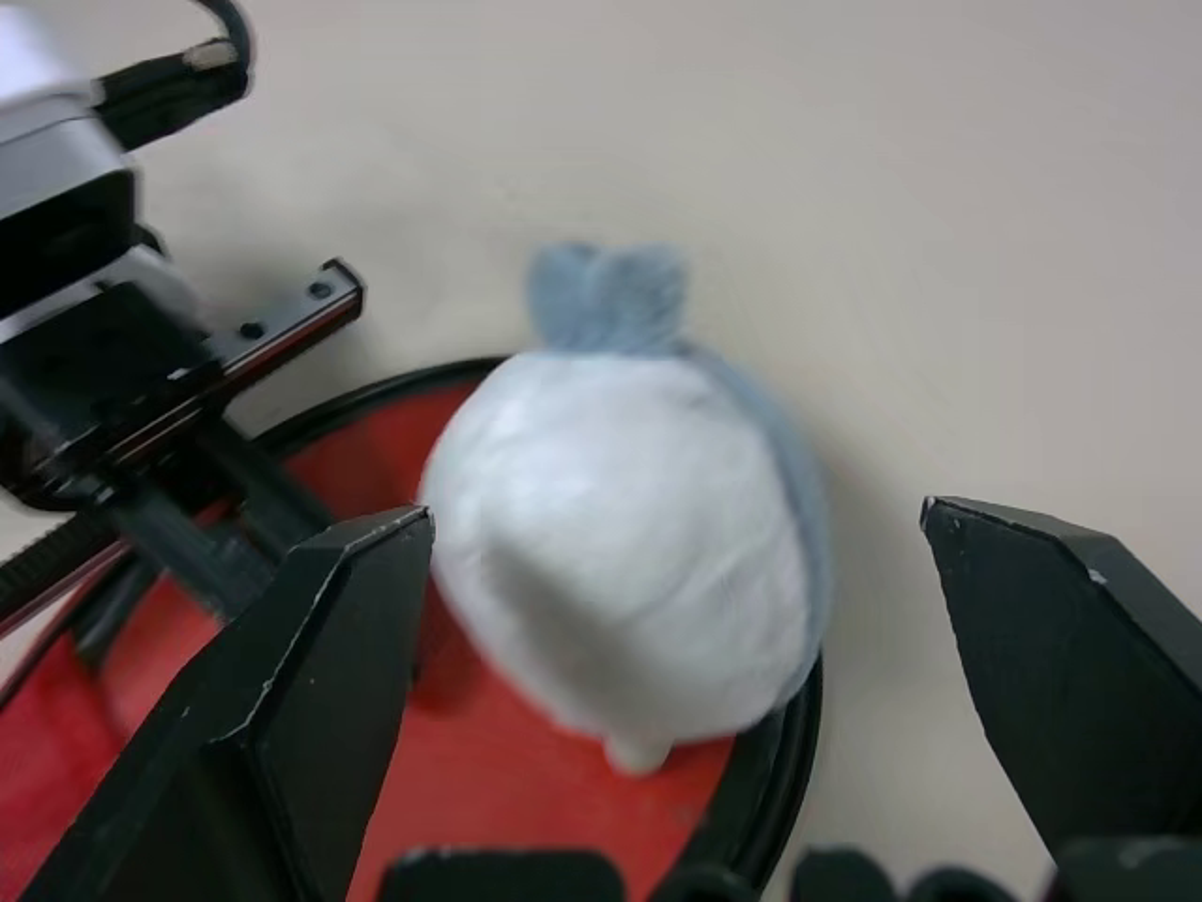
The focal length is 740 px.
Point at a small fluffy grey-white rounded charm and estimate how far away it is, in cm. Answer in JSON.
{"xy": [624, 497], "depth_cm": 11.3}
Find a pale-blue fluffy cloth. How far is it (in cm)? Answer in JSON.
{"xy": [598, 301], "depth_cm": 12.5}
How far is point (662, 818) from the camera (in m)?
0.156
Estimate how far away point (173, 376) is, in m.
0.149
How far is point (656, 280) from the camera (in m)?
0.118
